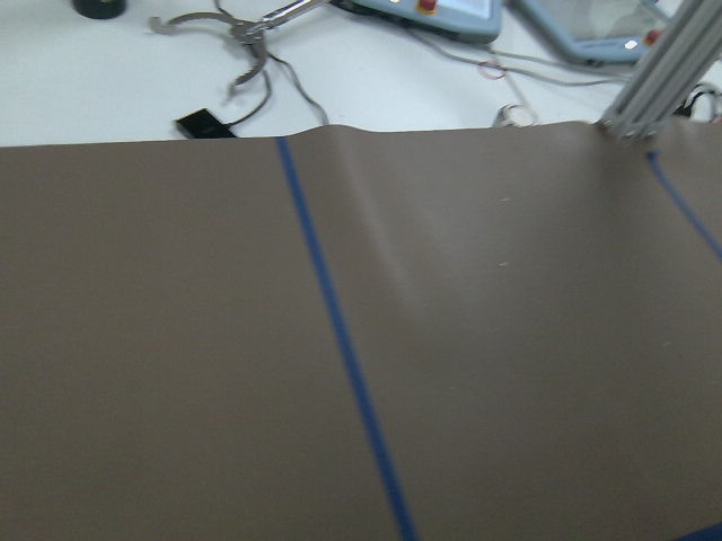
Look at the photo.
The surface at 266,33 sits seventy-three centimetres from the camera.
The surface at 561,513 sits thirty-four centimetres from the camera.
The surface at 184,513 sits thirty-one centimetres from the camera.
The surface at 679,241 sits forty-seven centimetres from the camera.
